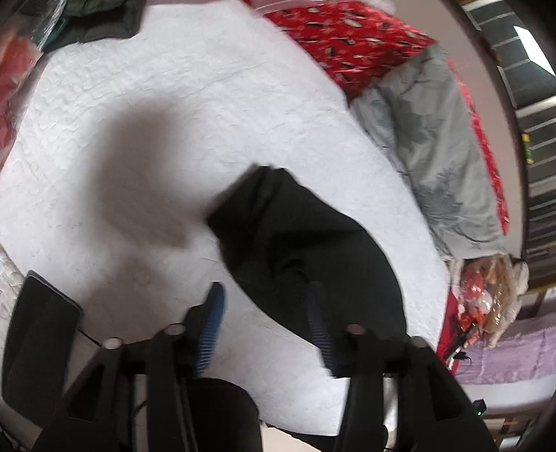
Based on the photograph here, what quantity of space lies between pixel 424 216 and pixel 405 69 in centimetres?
40.5

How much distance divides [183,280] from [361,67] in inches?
21.17

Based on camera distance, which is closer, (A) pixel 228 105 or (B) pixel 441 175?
(A) pixel 228 105

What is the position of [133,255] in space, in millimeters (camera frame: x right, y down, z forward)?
(-112, 23, 143)

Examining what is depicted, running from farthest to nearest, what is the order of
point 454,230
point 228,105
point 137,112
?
point 454,230, point 228,105, point 137,112

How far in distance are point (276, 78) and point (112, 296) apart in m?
0.339

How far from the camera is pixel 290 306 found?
0.198 m

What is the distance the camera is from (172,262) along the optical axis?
0.159 metres

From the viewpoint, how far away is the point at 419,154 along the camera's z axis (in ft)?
1.334

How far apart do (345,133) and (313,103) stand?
0.077 meters

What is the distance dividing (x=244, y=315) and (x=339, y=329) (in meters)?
0.126

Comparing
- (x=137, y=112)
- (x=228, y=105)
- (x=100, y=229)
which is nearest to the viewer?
(x=100, y=229)

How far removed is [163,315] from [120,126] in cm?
16.9

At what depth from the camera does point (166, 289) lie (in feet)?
0.504

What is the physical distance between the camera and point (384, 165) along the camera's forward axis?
0.421m

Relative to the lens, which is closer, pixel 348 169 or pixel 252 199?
pixel 252 199

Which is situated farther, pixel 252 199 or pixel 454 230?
pixel 454 230

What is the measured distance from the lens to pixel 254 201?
0.621ft

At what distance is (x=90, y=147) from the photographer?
0.129 meters

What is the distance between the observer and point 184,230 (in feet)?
0.550

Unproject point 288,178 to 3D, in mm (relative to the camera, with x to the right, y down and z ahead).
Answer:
(10, -47, 216)

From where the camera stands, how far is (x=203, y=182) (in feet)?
0.602

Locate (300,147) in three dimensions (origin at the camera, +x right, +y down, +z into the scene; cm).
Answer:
(2.9, -10.0, 26.7)
